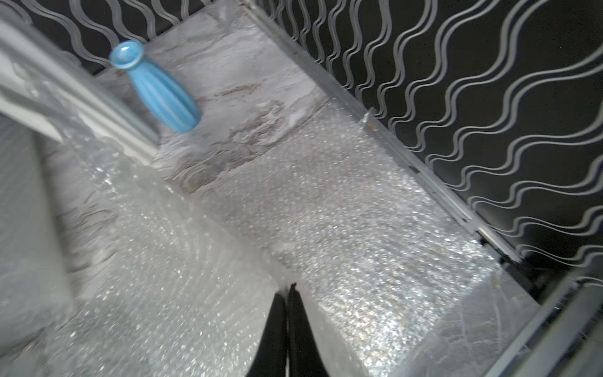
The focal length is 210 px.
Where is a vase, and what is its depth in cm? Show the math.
Position in the image: (164, 96)
Edge pixels: (141, 99), (168, 74)
Size in the image = sqrt((168 - 141)**2 + (99 - 74)**2) = 37 px
True size ~ 4.6 cm
Depth = focal length * true size / size in the image = 210 * 4.6 / 37 = 26.1 cm
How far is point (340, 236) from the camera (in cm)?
28.8
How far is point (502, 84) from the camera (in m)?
0.186
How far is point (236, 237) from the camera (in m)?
0.296
